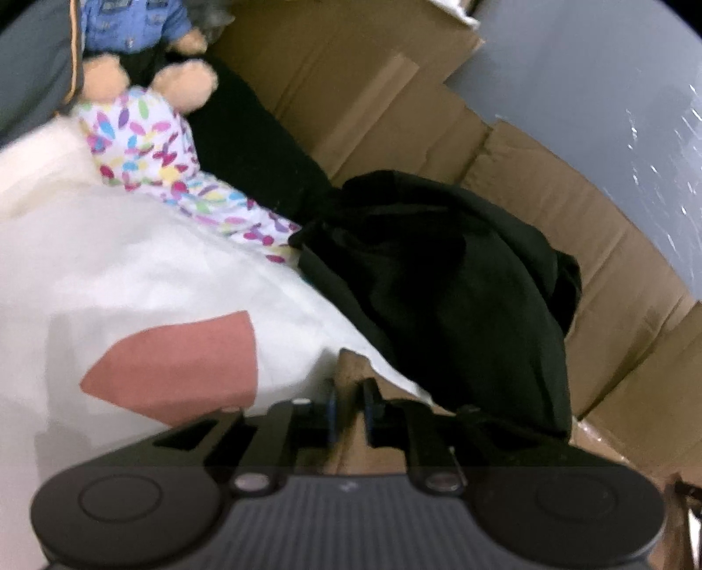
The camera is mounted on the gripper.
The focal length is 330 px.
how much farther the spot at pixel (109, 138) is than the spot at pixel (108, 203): 3.4 centimeters.
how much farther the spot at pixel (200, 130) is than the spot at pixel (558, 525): 24.5 centimeters.
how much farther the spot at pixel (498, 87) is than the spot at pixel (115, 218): 10.7 centimeters.
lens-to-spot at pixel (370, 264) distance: 23.1 centimeters.
